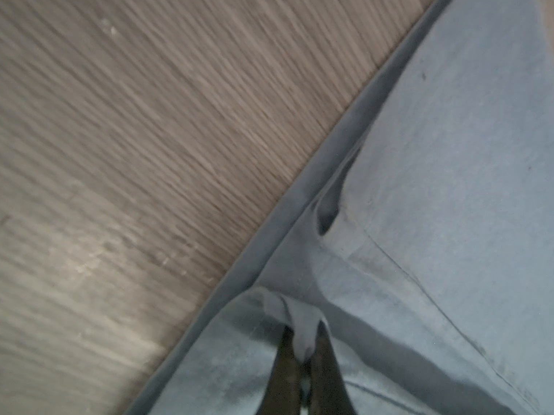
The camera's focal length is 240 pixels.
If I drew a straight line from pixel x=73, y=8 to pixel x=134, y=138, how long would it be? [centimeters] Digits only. 3.3
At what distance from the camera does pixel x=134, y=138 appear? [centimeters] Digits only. 7.9
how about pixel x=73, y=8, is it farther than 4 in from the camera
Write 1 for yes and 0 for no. 0
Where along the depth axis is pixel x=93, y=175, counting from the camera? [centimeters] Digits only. 7.9
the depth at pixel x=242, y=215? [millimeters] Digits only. 94
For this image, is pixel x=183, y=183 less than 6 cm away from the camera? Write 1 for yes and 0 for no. 0
